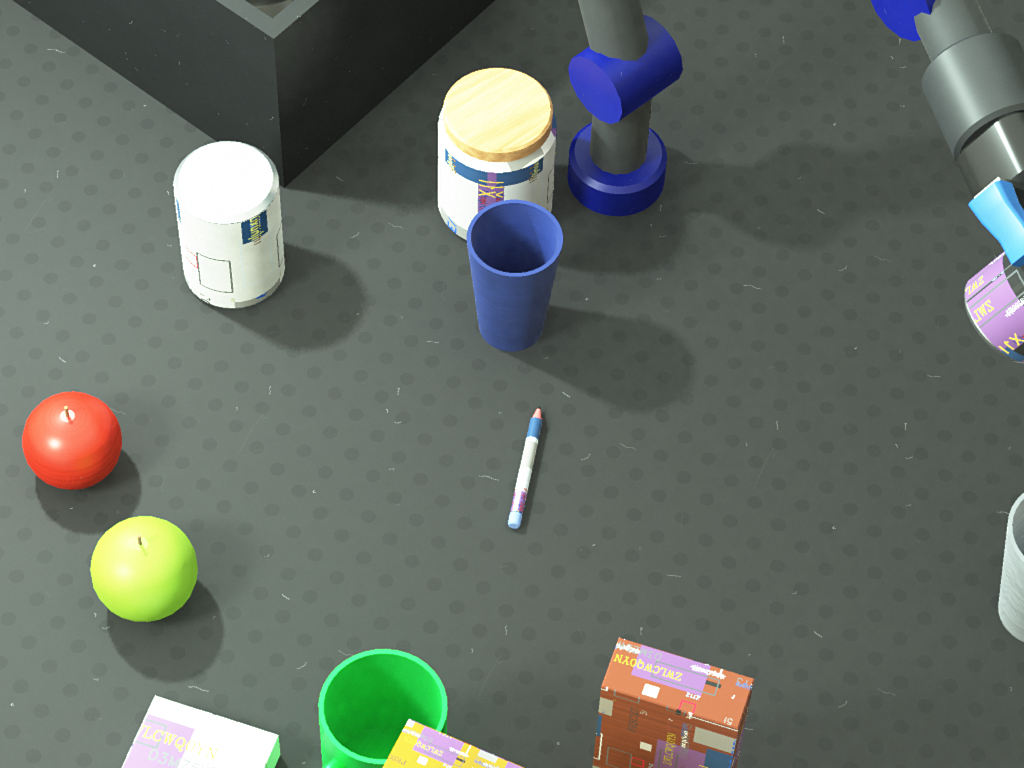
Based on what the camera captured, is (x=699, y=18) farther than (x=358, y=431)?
Yes

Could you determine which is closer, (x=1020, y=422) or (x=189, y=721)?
(x=189, y=721)

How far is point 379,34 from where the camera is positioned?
2.095m

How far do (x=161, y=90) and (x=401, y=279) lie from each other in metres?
0.249

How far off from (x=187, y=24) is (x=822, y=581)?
0.612m

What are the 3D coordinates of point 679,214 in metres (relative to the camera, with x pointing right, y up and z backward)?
(0.126, 0.127, -2.106)

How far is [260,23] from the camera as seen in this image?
6.488ft

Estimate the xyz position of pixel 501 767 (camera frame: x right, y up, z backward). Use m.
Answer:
(-0.006, -0.220, -1.608)

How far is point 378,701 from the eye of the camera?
5.983 feet

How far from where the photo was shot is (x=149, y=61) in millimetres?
2121

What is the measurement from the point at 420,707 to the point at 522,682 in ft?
0.308

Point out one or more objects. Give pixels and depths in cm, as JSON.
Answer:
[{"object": "jar", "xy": [494, 145], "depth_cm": 199.2}, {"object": "cup", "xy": [513, 270], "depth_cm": 202.9}]

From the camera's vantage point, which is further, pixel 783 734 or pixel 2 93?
pixel 2 93

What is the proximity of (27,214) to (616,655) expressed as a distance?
2.113 ft

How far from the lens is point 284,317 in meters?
2.044

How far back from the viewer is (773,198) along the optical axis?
2.117 metres

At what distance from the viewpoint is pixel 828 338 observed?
80.52 inches

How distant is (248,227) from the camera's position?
6.457 ft
